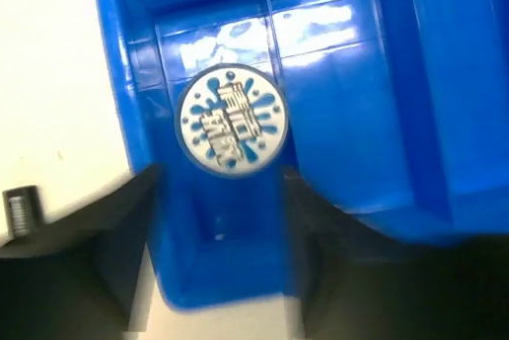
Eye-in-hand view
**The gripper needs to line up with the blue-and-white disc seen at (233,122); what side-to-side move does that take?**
Right: 0.5 cm

